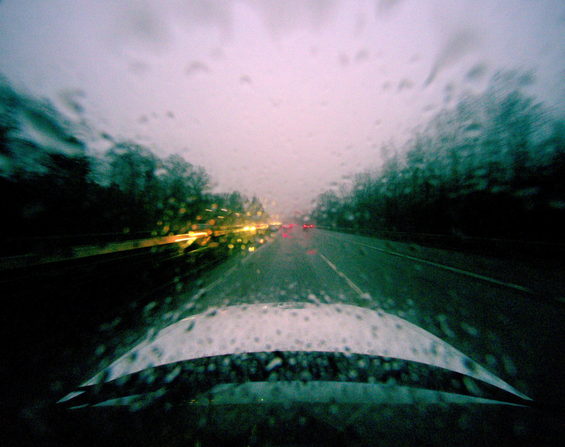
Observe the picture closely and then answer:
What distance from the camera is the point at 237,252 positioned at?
11595 mm

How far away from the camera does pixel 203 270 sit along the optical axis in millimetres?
7020

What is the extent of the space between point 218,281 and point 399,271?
5.48 m

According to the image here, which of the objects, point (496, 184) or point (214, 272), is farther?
point (496, 184)

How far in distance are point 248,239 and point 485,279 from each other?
1499 cm

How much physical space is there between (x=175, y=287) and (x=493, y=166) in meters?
42.4

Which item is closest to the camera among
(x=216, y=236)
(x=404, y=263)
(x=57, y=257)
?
(x=57, y=257)

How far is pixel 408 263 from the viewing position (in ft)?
26.0

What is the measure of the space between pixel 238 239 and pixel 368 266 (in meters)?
12.2

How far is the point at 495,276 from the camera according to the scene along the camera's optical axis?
5828 millimetres

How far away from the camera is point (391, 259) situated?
350 inches

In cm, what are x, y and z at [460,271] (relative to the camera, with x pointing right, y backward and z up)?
(547, -663, -153)

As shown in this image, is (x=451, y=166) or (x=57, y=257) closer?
(x=57, y=257)

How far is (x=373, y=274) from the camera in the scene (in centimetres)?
623

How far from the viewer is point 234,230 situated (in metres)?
16.0

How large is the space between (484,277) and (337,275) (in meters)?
4.04

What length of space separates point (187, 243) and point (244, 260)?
2.34 meters

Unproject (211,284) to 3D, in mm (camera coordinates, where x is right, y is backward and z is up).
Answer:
(-1949, -5468, -1588)

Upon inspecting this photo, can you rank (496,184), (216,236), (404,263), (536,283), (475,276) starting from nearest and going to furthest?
1. (536,283)
2. (475,276)
3. (404,263)
4. (216,236)
5. (496,184)

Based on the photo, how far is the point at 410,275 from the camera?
6034mm

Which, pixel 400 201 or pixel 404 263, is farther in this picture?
pixel 400 201

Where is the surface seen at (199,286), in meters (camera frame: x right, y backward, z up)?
(-2.18, -5.29, -1.59)

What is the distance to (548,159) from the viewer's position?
25.1 meters
